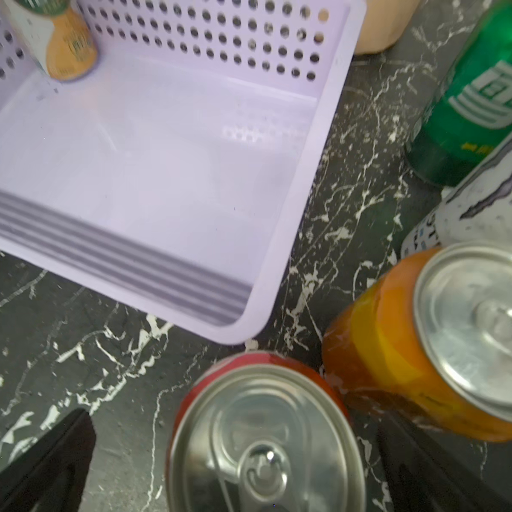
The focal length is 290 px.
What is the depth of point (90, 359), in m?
0.207
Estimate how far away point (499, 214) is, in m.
0.135
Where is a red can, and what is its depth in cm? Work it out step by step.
Position in the image: (264, 444)
Opposite edges: (172, 431), (352, 431)
Size in pixels = 352 − 172 = 180 px
True size ≈ 5.4 cm
Distance from the camera = focal length × true size / size in pixels = 290 × 5.4 / 180 = 8.7 cm
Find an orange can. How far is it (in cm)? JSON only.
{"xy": [459, 345], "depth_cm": 9.1}
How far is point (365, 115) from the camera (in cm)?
27.8
